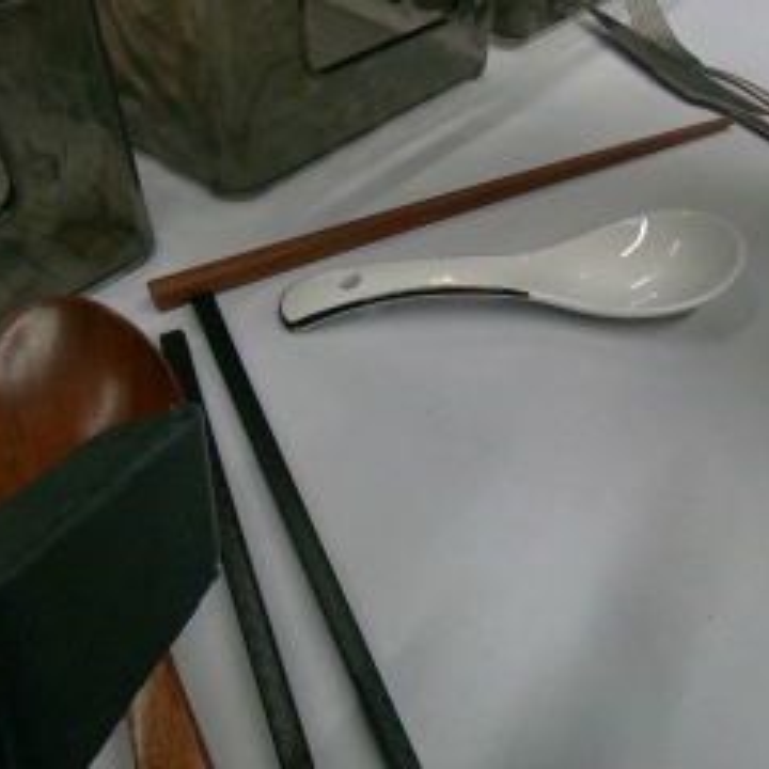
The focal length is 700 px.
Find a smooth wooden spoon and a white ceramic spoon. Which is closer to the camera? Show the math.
Smooth wooden spoon: pixel (72, 376), depth ≈ 15.4 cm
White ceramic spoon: pixel (642, 267), depth ≈ 21.4 cm
Depths: 15.4 < 21.4
Closer to the camera: smooth wooden spoon
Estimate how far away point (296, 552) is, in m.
0.148
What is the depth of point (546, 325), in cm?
20.6
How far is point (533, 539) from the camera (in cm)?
15.8
